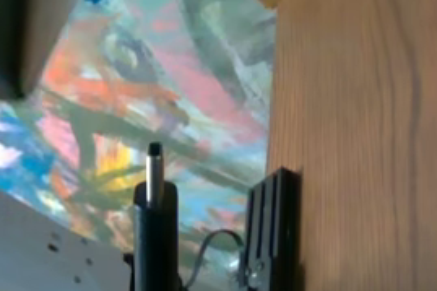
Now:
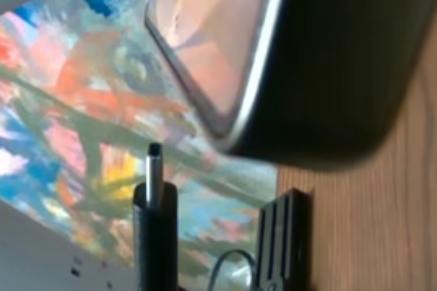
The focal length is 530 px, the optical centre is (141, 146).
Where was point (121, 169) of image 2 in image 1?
[114, 160]
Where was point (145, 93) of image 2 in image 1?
[136, 81]
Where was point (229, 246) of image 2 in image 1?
[226, 236]
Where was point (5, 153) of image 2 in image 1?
out of view
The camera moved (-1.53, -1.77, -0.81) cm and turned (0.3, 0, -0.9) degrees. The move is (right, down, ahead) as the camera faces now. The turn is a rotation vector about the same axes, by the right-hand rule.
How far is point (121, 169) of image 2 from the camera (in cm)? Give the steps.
Match in image 1: (114, 160)
Lens distortion: small
With the camera's turn undone = (114, 160) rotated by (-0.3, 0, 0.9) degrees = (114, 162)
Shift in x = 114 - 121 = -7 px, too small to triangulate
Estimated depth ≈ 127.1 cm
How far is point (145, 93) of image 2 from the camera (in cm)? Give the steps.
Match in image 1: (136, 81)
Lens distortion: small
With the camera's turn undone = (136, 81) rotated by (-0.3, 0, 0.9) degrees = (137, 84)
Shift in y = 84 - 93 = -9 px, too small to triangulate
Estimated depth ≈ 105.1 cm
